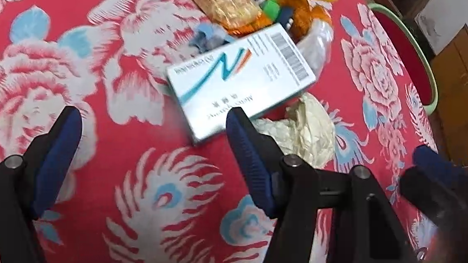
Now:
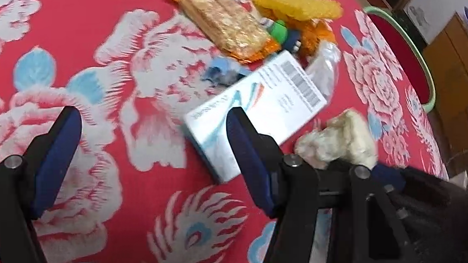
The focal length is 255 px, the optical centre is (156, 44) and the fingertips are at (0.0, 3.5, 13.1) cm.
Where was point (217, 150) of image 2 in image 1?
[195, 109]
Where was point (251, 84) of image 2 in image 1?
[238, 49]
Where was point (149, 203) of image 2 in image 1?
[122, 156]
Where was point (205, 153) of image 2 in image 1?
[184, 113]
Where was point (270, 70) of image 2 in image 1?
[260, 38]
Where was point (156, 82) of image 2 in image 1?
[143, 43]
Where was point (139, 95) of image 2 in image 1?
[125, 53]
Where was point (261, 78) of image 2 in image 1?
[249, 44]
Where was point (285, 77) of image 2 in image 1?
[275, 48]
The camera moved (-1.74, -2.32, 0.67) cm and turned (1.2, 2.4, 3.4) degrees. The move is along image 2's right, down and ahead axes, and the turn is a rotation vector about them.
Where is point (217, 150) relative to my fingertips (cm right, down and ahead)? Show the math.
In image 1: (195, 109)
Lens distortion: too large to triangulate
Depth by eye: about 13.0 cm
Right of the camera: about 3.4 cm
Down from the camera: about 5.9 cm
From the fingertips = (right, down, depth) - fingertips = (3.4, 5.9, 13.0) - (0.0, 3.5, 13.1) = (3.4, 2.4, -0.1) cm
Between the fingers? no
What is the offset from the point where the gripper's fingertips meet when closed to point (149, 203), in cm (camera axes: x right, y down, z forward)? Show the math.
In image 1: (122, 156)
Lens distortion: too large to triangulate
Depth by eye: about 12.5 cm
Right of the camera: about -0.4 cm
Down from the camera: about 9.1 cm
From the fingertips = (right, down, depth) - fingertips = (-0.4, 9.1, 12.5) - (0.0, 3.5, 13.1) = (-0.4, 5.6, -0.6) cm
Between the fingers? no
